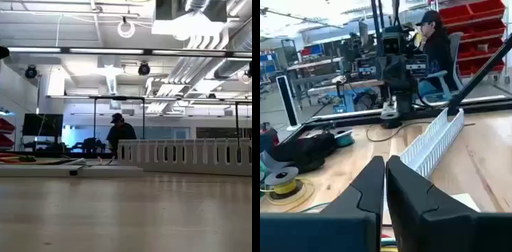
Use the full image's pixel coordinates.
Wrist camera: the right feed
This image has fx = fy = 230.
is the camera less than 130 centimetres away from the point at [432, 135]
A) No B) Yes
B
